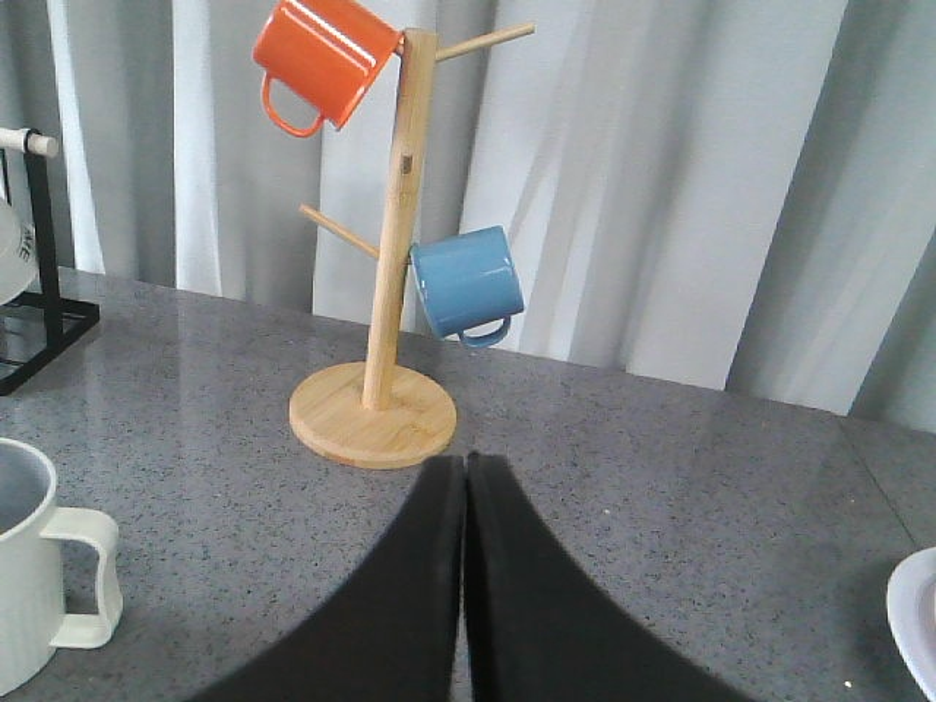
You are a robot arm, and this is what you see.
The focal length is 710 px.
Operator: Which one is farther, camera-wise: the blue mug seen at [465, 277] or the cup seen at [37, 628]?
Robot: The blue mug
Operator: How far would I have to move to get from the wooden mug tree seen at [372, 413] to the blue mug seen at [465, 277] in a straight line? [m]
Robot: About 0.141 meters
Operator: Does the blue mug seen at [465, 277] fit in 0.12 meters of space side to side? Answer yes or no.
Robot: Yes
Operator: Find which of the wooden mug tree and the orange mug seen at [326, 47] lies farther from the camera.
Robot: The wooden mug tree
